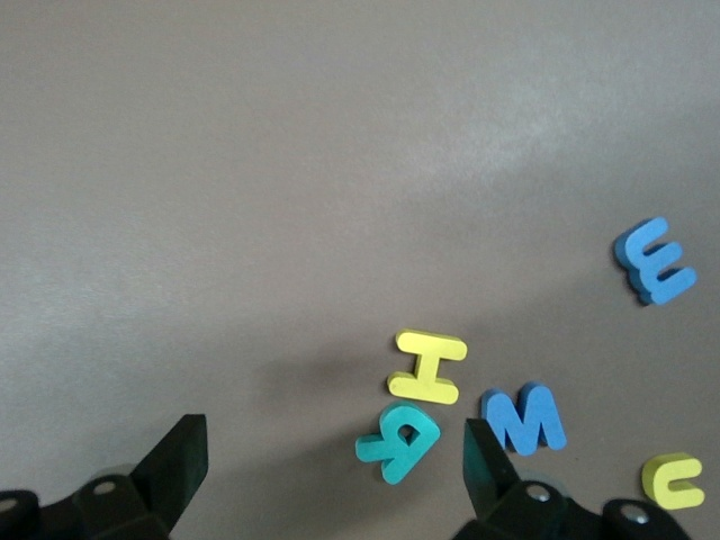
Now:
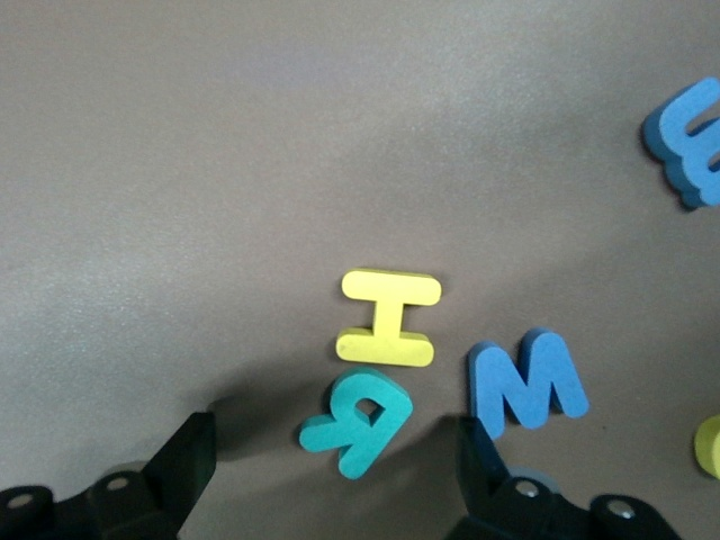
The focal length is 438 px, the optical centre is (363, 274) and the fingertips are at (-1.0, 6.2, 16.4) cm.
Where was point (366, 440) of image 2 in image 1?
[404, 455]
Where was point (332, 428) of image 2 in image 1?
[380, 445]
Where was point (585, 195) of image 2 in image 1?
[572, 288]
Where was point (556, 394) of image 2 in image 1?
[543, 431]
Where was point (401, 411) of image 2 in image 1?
[431, 435]
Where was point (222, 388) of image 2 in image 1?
[299, 409]
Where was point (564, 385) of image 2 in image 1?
[549, 425]
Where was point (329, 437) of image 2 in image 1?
[377, 451]
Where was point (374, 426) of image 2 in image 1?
[410, 446]
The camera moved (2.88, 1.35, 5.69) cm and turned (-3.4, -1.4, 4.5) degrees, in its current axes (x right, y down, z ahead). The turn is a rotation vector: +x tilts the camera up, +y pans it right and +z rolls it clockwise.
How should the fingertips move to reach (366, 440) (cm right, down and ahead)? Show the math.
Match in image 1: (404, 455)
Lens distortion: small
With the camera's turn undone = (404, 455) rotated by (3.4, 1.4, -4.5) degrees = (427, 422)
Disparity in x = 427 − 366 = 61 px
Pixels from centre = 427 − 363 = 64 px
Depth = (focal length × move right − pixels from centre × move ahead) / disparity = (438 × 2.88 − 64 × 5.69) / 61 = (1261.44 − 364.16) / 61 = 897.28 / 61 = 14.7 cm
Right of the camera = (x − centre x) × depth / focal length = (366 − 363) × 14.7 / 438 = 0.1 cm
Down from the camera = (y − centre y) × depth / focal length = (440 − 274) × 14.7 / 438 = 5.6 cm
From the fingertips = (right, down, depth) − fingertips = (0.1, 5.6, 14.7) − (-1.0, 6.2, 16.4) = (1.1, -0.6, -1.7) cm
Is that point where the fingertips would close? yes
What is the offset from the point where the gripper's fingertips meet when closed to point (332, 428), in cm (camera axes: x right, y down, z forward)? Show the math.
Match in image 1: (380, 445)
Lens distortion: small
With the camera's turn undone = (380, 445) rotated by (3.4, 1.4, -4.5) degrees = (402, 414)
Disparity in x = 402 − 332 = 70 px
Pixels from centre = 402 − 363 = 39 px
Depth = (focal length × move right − pixels from centre × move ahead) / disparity = (438 × 2.88 − 39 × 5.69) / 70 = (1261.44 − 221.91) / 70 = 1039.53 / 70 = 14.9 cm
Right of the camera = (x − centre x) × depth / focal length = (332 − 363) × 14.9 / 438 = -1.1 cm
Down from the camera = (y − centre y) × depth / focal length = (428 − 274) × 14.9 / 438 = 5.2 cm
From the fingertips = (right, down, depth) − fingertips = (-1.1, 5.2, 14.9) − (-1.0, 6.2, 16.4) = (-0.1, -1.0, -1.5) cm
Is that point where the fingertips would close? maybe
